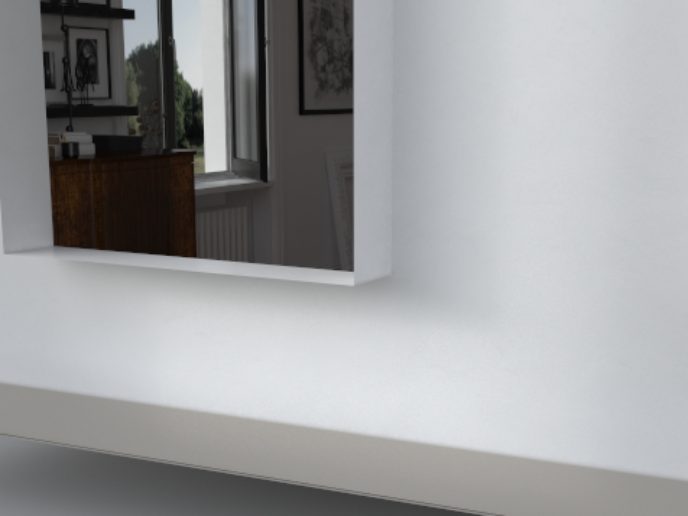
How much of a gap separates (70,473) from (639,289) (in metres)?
3.46

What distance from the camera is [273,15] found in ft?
29.4

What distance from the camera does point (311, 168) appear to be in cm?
957

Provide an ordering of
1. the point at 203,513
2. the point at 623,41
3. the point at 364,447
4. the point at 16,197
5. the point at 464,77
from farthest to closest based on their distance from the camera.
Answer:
the point at 203,513
the point at 16,197
the point at 364,447
the point at 464,77
the point at 623,41

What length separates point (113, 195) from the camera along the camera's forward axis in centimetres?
652

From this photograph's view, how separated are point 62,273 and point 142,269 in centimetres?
43

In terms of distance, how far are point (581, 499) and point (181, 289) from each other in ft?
6.17

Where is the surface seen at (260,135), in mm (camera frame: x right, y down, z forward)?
(-525, -778, 8425)

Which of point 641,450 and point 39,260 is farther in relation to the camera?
point 39,260

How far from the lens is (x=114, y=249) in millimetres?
6554

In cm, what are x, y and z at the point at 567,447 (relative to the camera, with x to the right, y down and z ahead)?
(82, 69, 463)

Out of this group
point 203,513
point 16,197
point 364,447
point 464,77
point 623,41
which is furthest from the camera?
point 203,513

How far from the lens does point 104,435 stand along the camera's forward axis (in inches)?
224

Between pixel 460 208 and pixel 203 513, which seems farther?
pixel 203 513

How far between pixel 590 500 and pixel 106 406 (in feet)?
7.29

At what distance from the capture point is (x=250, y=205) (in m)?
9.21

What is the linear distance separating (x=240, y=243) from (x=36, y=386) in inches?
130

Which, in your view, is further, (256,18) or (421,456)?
(256,18)

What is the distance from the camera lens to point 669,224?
14.3ft

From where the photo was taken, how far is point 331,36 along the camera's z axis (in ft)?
31.8

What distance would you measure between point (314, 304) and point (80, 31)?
9.49 ft

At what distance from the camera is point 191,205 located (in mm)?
7193

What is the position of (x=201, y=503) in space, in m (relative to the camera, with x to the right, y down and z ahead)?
(-0.69, 1.18, 6.17)
